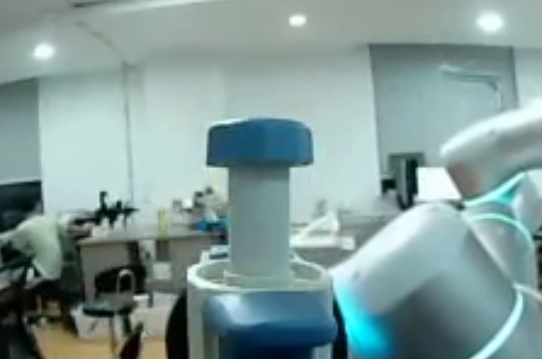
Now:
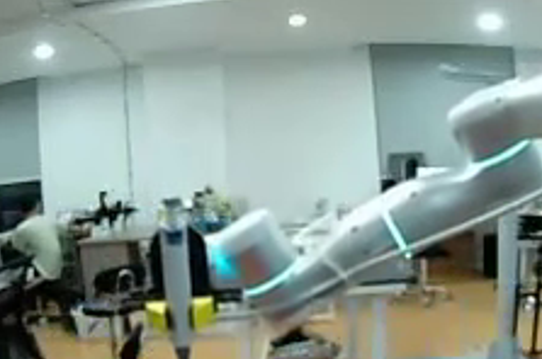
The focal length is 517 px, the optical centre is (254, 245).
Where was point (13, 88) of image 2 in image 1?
[13, 88]
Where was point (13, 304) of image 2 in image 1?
[13, 304]
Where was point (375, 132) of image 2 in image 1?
[375, 132]
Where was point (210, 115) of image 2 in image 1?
[210, 115]
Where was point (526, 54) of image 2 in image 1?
[526, 53]
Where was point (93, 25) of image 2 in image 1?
[93, 25]
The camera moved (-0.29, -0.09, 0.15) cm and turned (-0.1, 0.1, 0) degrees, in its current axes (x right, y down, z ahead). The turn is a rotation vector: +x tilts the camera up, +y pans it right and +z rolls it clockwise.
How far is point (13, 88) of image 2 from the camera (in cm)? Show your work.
Same point in image 1: (13, 88)
Lens distortion: too large to triangulate
Depth by eye ≈ 496.7 cm
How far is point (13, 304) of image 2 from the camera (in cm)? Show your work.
Same point in image 1: (13, 304)
Lens distortion: too large to triangulate
Depth by eye ≈ 178.4 cm
